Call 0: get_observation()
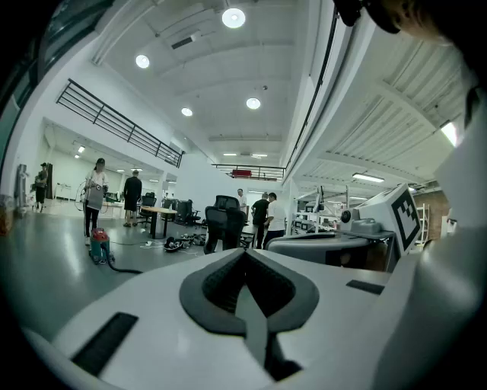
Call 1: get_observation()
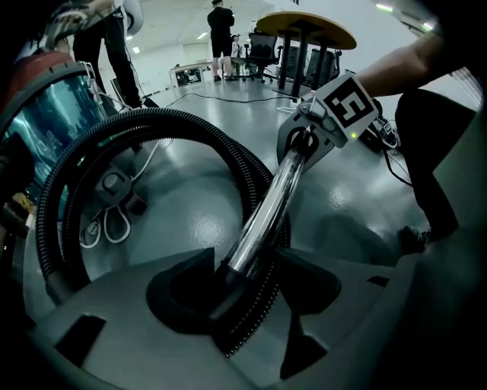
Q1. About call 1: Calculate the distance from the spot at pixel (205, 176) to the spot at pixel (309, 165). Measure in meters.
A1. 0.24 metres

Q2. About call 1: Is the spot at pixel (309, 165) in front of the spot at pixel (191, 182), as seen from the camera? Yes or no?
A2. yes

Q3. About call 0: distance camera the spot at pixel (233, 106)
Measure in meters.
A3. 4.85 metres

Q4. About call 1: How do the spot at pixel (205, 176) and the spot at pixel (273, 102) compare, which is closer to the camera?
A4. the spot at pixel (205, 176)

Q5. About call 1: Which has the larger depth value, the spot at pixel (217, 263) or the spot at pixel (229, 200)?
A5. the spot at pixel (229, 200)

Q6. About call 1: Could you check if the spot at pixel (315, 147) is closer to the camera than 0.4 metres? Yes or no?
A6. yes

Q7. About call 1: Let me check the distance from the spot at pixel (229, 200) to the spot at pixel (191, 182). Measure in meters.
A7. 0.11 metres

